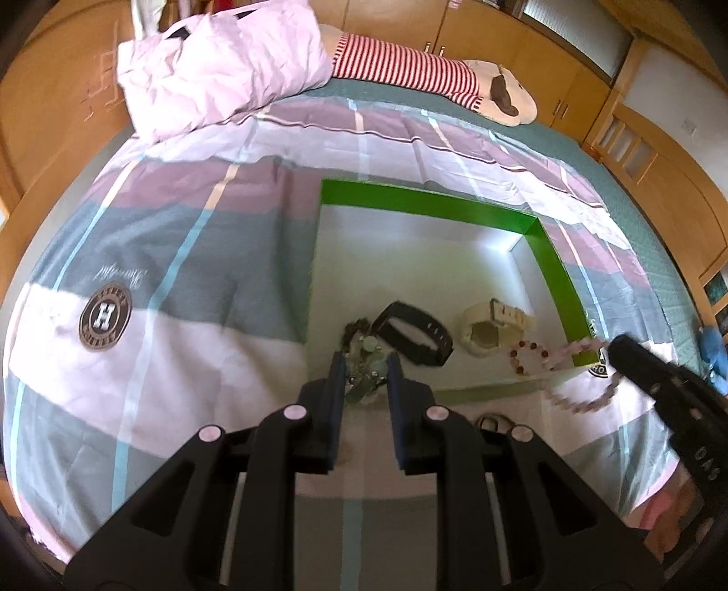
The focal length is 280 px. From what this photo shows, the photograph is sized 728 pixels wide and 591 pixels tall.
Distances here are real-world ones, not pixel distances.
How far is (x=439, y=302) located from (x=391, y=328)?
6.7 cm

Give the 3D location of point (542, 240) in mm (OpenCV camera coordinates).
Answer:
(225, -62, 299)

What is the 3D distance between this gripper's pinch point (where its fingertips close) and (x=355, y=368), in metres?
0.008

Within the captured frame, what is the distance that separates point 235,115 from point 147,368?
20.14 inches

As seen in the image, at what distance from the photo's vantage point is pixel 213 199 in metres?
0.32

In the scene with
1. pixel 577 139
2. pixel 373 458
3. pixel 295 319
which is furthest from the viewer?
pixel 577 139

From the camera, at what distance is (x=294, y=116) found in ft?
1.60

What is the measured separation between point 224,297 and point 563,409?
0.39 m

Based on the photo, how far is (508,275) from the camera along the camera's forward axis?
337mm

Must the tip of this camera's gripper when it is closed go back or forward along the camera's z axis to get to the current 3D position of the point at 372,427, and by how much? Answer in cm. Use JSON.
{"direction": "forward", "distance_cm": 7.9}

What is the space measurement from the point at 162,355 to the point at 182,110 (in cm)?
46.5

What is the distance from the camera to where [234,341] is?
22.5 cm

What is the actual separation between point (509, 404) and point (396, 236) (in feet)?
0.75

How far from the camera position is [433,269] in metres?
0.32

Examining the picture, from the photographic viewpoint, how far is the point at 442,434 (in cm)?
7.0

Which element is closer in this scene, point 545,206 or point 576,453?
point 576,453

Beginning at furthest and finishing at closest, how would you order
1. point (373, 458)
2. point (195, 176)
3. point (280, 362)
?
point (195, 176) > point (280, 362) > point (373, 458)

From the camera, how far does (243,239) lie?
29.1cm

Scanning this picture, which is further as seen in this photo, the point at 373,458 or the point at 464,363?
the point at 464,363

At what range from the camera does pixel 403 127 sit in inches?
21.22

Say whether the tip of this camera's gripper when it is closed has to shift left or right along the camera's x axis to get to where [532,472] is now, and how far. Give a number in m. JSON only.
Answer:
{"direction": "right", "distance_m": 0.042}

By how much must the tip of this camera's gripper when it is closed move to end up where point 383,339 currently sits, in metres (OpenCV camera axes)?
(0.018, 0.012, 0.126)

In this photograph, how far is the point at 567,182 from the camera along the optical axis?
0.60 metres

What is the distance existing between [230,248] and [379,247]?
169 millimetres

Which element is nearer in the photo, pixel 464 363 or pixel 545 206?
pixel 464 363

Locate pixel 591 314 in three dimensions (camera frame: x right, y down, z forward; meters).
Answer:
(0.361, 0.040, 0.336)

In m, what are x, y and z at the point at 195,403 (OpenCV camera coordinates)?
(-0.141, 0.095, 0.188)
